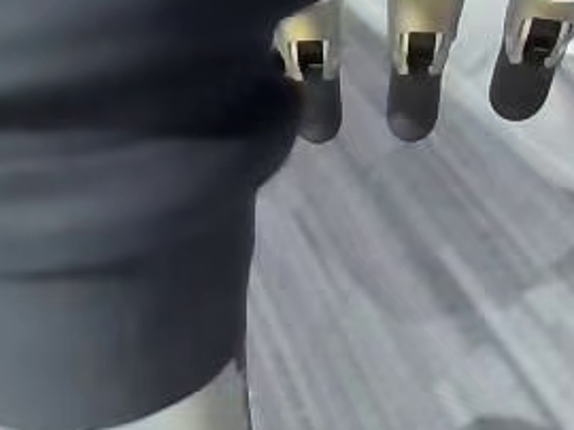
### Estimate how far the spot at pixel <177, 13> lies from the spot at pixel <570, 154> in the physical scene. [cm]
44.5 centimeters

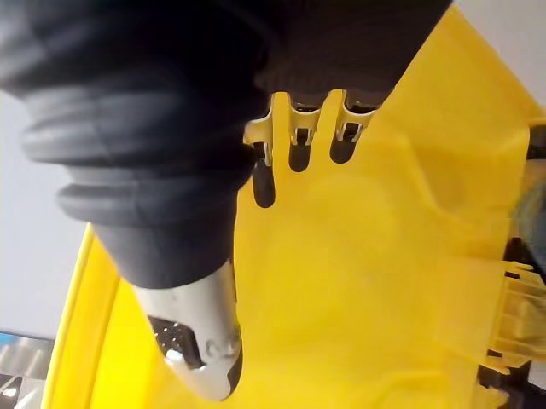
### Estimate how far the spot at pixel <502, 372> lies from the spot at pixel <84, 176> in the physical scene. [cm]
36.4 centimeters

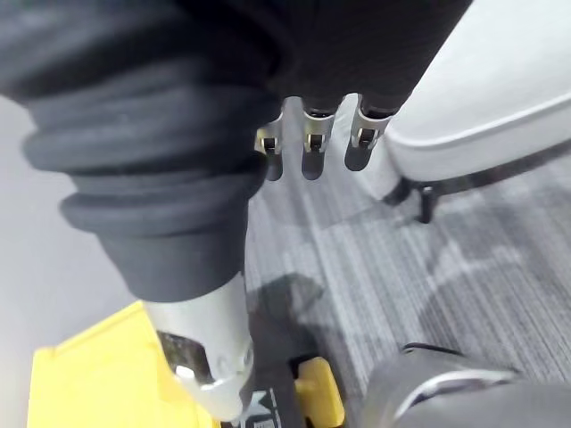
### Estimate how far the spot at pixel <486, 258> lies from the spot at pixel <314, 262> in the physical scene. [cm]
34.5 centimeters

